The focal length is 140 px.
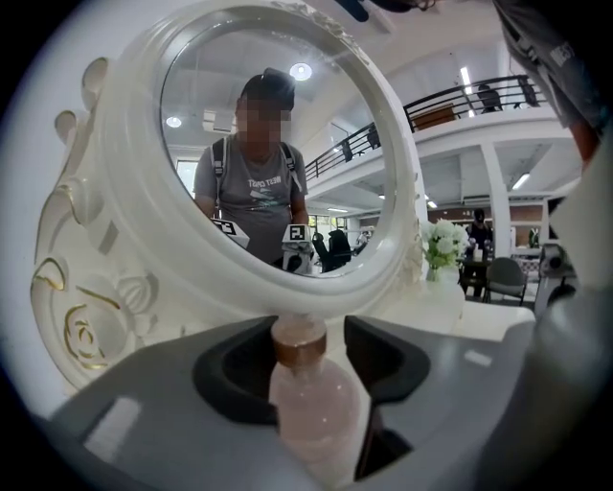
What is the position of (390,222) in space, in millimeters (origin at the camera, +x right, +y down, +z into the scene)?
(187, -55, 304)

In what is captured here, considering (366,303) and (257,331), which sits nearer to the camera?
(257,331)

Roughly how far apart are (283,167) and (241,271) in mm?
634

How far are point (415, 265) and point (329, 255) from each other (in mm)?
2279

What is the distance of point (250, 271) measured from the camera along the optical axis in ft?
0.319

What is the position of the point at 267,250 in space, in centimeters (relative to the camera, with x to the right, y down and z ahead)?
(-19.8, 2.4, 67.9)

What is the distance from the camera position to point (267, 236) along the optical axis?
0.655 m

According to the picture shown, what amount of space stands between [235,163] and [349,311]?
24.66 inches

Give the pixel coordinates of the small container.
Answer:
[314,398]

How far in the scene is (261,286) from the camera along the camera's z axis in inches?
3.96

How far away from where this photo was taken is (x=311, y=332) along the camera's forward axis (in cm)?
7.3

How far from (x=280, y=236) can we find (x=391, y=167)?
1.756ft

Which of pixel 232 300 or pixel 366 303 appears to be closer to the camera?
pixel 232 300

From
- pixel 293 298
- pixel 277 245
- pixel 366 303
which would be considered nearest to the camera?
pixel 293 298

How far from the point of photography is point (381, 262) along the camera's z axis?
0.747 feet

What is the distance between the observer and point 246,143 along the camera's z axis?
46.5 cm

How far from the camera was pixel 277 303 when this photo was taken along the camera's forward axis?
0.107m

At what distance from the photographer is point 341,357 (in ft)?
0.492
